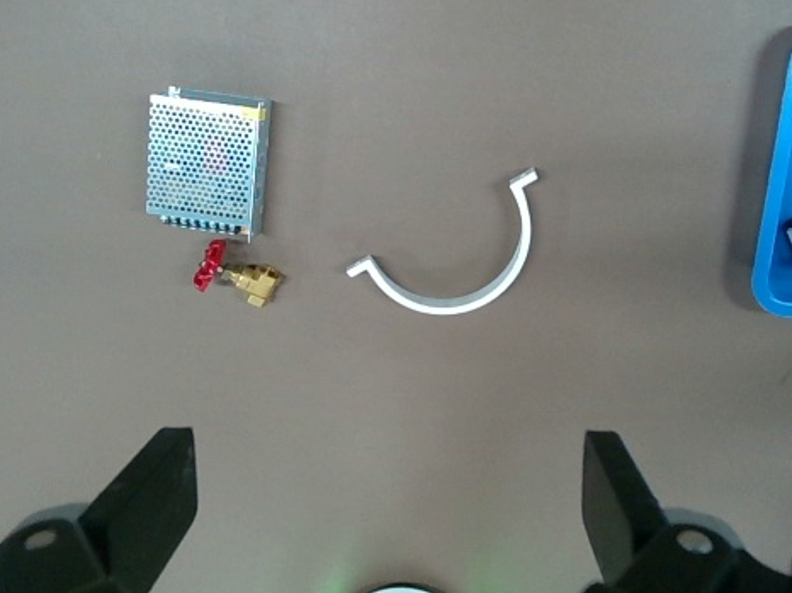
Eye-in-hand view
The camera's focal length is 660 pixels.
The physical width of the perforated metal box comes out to 10.5 centimeters.
